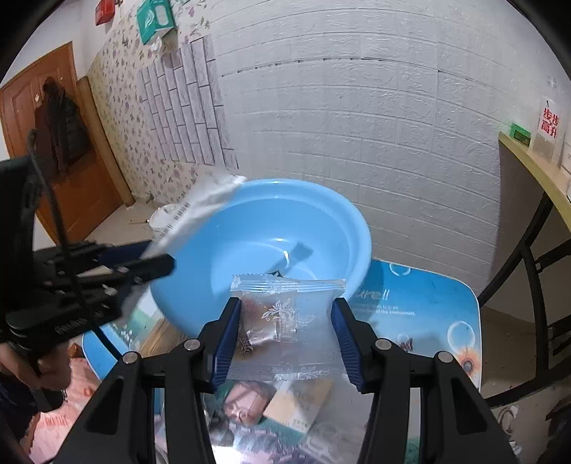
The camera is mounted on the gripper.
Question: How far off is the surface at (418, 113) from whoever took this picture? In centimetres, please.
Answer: ~42.1 centimetres.

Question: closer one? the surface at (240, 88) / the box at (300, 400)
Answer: The box at (300, 400).

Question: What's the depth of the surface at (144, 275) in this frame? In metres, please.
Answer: ~0.132 metres.

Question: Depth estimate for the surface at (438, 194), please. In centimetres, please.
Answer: ~51.8 centimetres.

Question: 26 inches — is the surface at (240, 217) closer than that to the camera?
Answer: Yep.

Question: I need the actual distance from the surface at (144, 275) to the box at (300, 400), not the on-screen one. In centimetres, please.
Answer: ~17.2 centimetres.

